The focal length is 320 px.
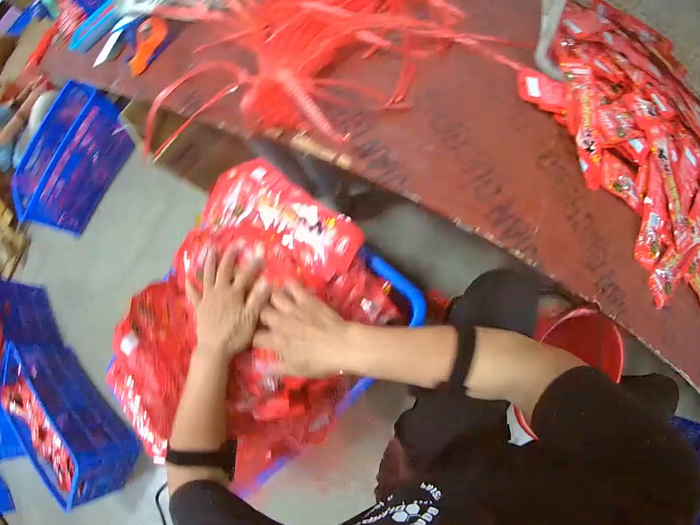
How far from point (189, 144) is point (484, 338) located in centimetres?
78.7

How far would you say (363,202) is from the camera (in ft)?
2.64

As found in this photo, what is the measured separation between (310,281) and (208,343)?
0.543 ft

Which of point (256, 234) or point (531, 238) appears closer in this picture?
point (531, 238)

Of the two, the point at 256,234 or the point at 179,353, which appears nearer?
the point at 179,353

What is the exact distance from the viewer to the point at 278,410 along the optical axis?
37.6cm

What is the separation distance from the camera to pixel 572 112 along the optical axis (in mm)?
375

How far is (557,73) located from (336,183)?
1.850 ft

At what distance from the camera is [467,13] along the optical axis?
451 mm

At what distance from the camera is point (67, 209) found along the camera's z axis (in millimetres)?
905

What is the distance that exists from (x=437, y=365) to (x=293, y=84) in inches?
15.70

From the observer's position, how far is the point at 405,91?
0.43 meters

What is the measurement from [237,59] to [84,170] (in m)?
0.94

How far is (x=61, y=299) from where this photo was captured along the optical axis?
3.202 ft

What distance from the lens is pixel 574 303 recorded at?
38.3 centimetres

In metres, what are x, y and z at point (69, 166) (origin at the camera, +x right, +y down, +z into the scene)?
(-1.095, -0.370, 0.828)

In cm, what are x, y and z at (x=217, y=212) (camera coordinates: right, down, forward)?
(-21.6, -8.2, 47.9)

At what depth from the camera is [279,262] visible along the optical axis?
1.439 feet

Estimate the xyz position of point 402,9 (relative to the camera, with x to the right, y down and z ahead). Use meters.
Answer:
(0.119, -0.475, 0.452)

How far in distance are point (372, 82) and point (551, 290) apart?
0.42 m
